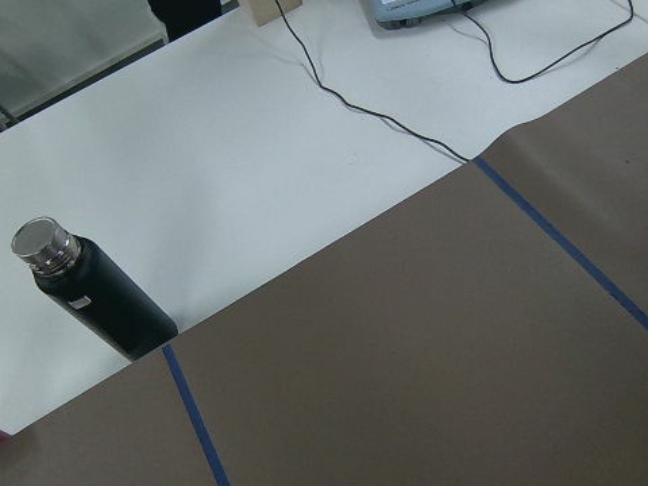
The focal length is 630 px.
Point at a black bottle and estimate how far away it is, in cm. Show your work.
Pixel: (73, 270)
Edge pixels: (68, 311), (115, 264)
Span in pixels = sqrt((115 - 68)^2 + (311 - 264)^2) = 66 px
Physical span ≈ 6.5 cm
Depth = focal length * physical span / span in pixels = 630 * 6.5 / 66 = 62.0 cm
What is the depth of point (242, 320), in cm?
66.1
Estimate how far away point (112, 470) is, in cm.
59.6
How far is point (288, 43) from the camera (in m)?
1.08
